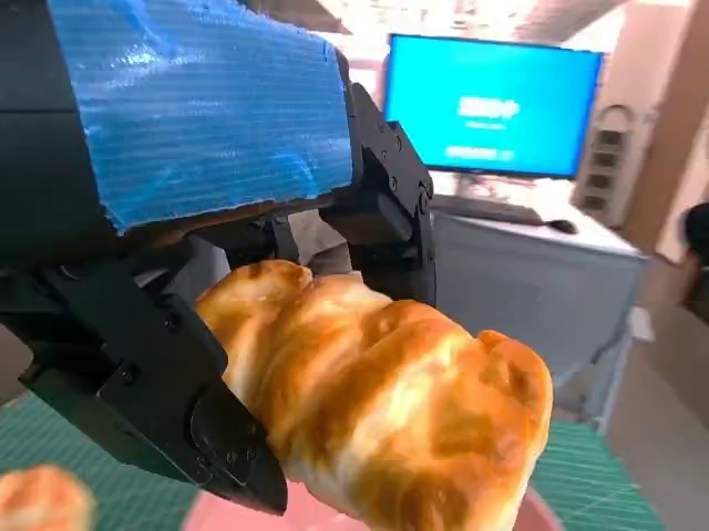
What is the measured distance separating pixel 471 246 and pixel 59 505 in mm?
902

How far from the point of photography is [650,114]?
152.86 inches

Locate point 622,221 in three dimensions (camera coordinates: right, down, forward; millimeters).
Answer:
(2606, -451, 4175)

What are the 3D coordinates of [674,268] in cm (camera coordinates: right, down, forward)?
(261.0, 0.0, 349.6)

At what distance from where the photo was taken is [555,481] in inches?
15.90

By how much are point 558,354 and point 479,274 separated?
26.6 centimetres

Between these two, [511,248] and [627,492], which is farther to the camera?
[511,248]

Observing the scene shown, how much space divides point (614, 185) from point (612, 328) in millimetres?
3780

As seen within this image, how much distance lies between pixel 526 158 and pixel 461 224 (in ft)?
1.11

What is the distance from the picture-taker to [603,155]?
404.7cm

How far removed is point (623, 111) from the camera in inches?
154.41

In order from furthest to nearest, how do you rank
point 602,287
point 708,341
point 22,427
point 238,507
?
point 708,341 → point 602,287 → point 22,427 → point 238,507

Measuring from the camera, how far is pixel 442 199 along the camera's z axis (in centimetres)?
120.4

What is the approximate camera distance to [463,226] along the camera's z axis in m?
1.01

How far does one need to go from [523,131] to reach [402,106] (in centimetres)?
33.9

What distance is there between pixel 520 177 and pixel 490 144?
130 millimetres

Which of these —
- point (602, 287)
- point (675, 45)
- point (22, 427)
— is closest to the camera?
point (22, 427)

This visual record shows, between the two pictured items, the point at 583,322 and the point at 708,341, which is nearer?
the point at 583,322

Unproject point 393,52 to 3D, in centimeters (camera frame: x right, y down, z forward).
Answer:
(10.1, -53.6, 107.3)

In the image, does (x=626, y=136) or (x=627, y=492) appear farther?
(x=626, y=136)

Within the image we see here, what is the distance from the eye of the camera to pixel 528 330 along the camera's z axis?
102.7 centimetres

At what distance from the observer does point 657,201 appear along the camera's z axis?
370.1cm

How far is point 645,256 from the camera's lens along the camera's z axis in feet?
2.98
